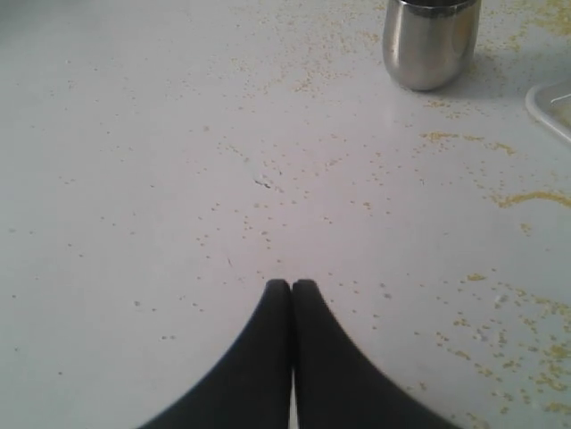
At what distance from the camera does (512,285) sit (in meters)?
0.250

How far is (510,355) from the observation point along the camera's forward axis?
0.225 meters

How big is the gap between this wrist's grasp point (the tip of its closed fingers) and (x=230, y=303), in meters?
0.150

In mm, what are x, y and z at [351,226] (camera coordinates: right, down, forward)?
(45, 21, 290)

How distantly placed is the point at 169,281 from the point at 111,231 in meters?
0.065

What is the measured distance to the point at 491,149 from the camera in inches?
12.78

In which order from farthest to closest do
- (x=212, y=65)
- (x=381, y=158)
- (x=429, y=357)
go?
(x=212, y=65) → (x=381, y=158) → (x=429, y=357)

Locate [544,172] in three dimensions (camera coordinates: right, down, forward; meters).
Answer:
(0.178, -0.015, 0.304)

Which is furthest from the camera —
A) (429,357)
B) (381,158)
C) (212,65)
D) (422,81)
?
(212,65)

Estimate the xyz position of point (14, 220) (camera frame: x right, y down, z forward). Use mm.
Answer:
(-198, 19, 326)

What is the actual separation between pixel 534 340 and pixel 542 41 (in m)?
0.308

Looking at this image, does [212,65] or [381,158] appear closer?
[381,158]

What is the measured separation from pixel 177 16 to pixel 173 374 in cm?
43.1

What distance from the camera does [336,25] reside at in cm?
47.6

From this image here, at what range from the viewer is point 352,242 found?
0.921 feet

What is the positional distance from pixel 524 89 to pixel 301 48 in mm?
209

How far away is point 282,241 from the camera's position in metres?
0.287

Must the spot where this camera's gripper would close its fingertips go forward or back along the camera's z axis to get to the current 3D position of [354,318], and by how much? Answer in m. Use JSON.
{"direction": "forward", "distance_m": 0.127}

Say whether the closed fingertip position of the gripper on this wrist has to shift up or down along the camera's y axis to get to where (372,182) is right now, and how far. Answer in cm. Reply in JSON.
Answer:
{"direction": "up", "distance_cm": 4.0}

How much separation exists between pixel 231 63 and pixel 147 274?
0.247 metres

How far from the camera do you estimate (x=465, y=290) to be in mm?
251

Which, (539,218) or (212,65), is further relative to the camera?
(212,65)

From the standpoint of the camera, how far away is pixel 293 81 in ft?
1.351

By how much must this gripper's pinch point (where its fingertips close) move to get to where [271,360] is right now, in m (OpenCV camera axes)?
(-0.004, -0.003, -0.042)

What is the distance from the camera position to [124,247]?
0.299 metres

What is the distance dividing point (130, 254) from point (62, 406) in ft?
0.312

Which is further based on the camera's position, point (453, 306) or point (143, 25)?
point (143, 25)
